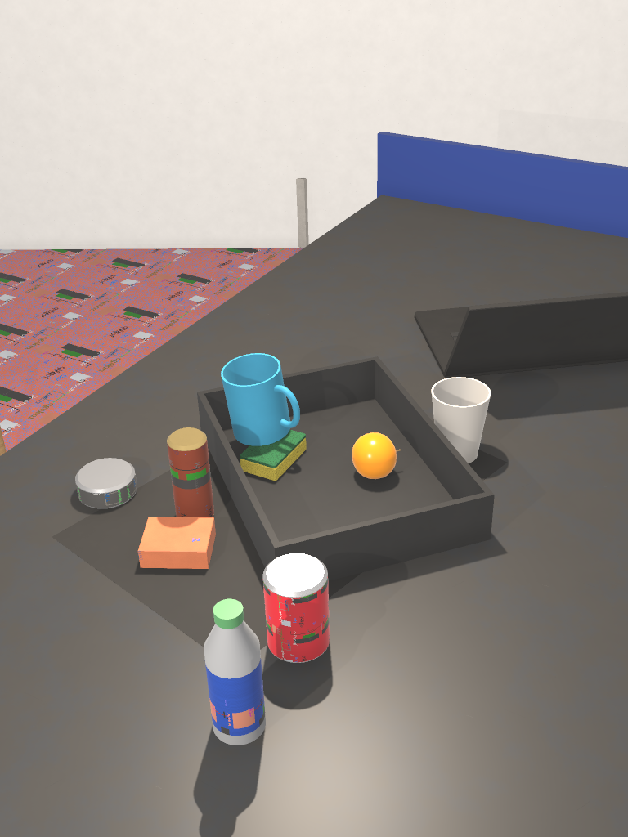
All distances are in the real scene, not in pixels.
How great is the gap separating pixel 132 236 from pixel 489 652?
3669 mm

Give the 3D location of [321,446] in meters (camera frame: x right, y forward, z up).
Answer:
(0.012, 1.559, -0.043)

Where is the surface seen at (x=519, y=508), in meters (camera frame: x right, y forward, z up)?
(0.287, 1.421, -0.126)

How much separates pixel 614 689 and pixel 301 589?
368 mm

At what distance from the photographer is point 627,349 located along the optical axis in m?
1.723

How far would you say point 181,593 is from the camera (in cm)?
129.3

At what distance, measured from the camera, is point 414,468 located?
4.932ft

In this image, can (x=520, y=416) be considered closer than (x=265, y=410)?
No

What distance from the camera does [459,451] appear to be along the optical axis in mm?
1497

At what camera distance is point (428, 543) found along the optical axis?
1.331 meters

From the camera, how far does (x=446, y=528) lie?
132.7 cm

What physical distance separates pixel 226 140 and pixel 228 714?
11.686ft

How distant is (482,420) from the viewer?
147.6 cm

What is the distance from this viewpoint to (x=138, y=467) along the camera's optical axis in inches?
60.31

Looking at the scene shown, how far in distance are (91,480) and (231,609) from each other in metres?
0.495

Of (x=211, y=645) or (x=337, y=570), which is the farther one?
(x=337, y=570)

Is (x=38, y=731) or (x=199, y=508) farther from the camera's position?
(x=199, y=508)
